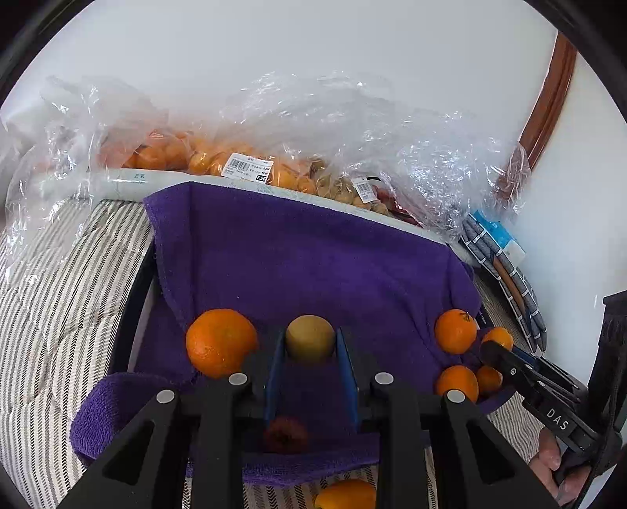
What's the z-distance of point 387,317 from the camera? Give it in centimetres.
20.3 cm
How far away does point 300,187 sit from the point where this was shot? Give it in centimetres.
27.5 cm
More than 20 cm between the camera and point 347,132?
yes
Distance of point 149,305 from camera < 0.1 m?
no
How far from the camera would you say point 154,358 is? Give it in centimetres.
11.1 cm
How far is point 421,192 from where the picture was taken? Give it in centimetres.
31.5 cm
